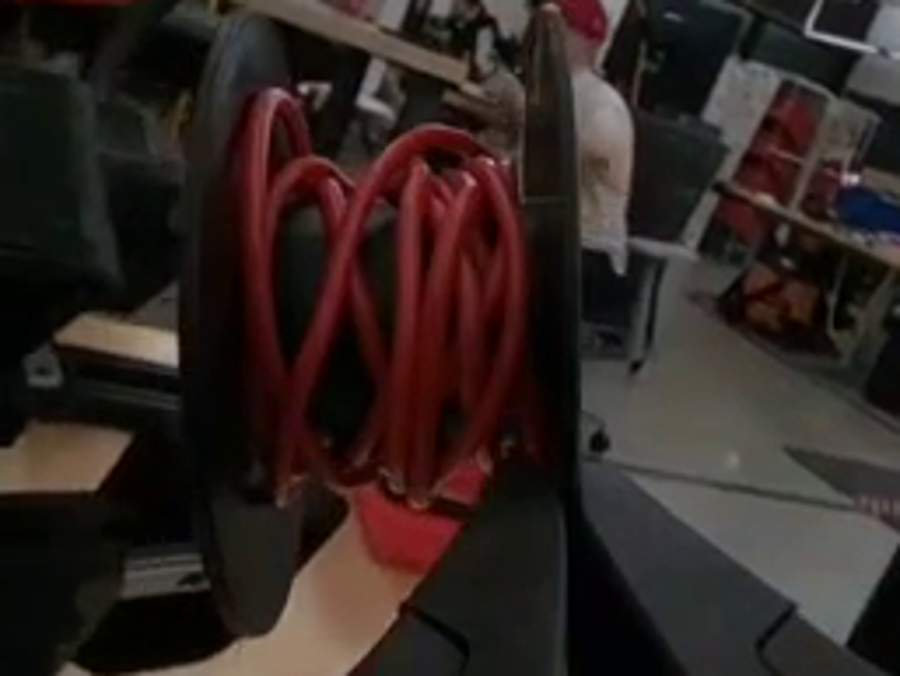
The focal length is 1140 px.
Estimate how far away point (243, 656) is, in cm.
50.0
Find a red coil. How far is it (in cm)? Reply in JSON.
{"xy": [446, 359], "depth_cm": 11.0}
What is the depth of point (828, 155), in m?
5.43
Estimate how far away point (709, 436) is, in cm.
404.5
